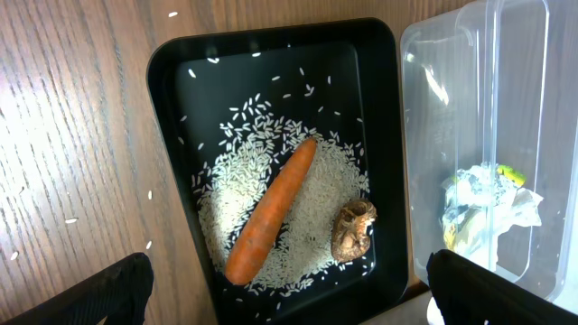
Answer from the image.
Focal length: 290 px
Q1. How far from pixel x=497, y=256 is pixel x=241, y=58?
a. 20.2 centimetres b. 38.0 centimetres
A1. b. 38.0 centimetres

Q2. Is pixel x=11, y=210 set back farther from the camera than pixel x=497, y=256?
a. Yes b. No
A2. b. No

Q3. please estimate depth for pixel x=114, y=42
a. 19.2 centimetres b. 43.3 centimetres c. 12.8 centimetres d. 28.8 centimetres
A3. a. 19.2 centimetres

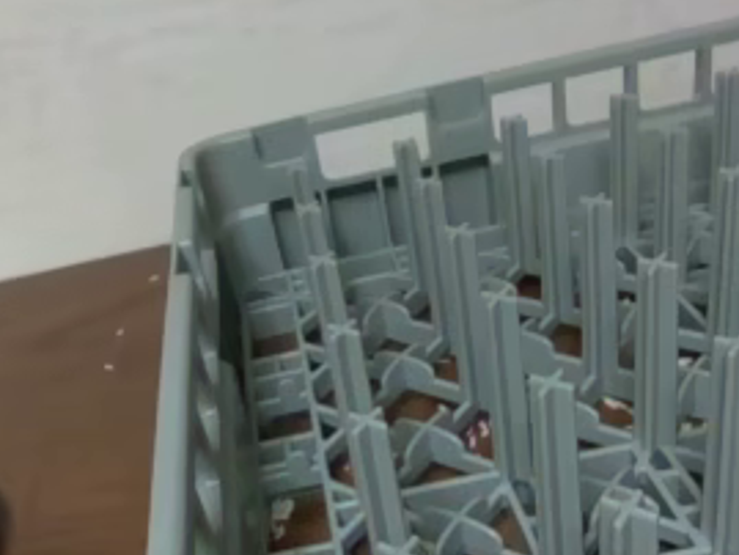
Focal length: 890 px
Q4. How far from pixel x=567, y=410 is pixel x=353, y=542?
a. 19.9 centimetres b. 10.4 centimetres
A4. b. 10.4 centimetres

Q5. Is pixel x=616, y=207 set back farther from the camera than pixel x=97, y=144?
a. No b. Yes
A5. a. No

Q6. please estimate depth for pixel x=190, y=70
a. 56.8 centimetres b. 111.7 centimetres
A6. a. 56.8 centimetres

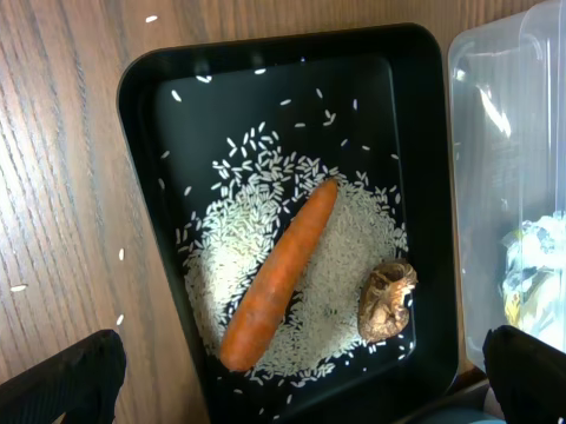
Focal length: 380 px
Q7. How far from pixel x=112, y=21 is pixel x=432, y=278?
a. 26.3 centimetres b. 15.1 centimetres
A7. a. 26.3 centimetres

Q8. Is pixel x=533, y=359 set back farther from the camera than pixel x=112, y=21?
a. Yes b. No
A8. b. No

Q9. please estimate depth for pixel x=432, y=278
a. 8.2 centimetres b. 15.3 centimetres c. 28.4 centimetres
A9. c. 28.4 centimetres

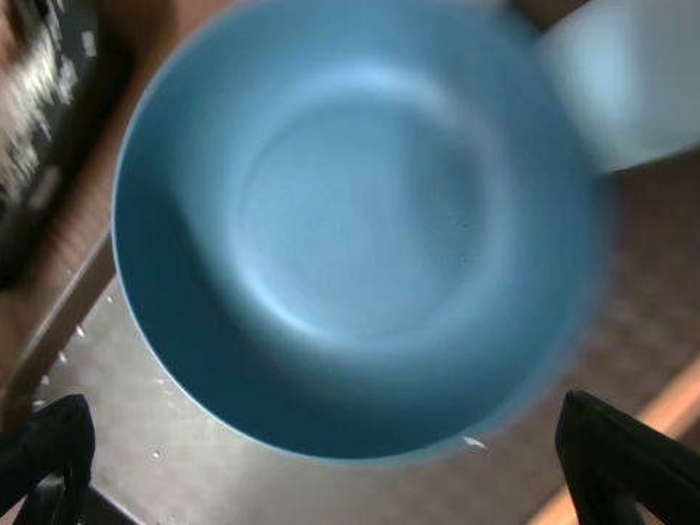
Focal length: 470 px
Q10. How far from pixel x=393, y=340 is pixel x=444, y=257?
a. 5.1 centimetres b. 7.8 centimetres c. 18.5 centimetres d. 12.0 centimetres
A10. a. 5.1 centimetres

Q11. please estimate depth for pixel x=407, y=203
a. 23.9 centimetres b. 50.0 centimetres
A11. a. 23.9 centimetres

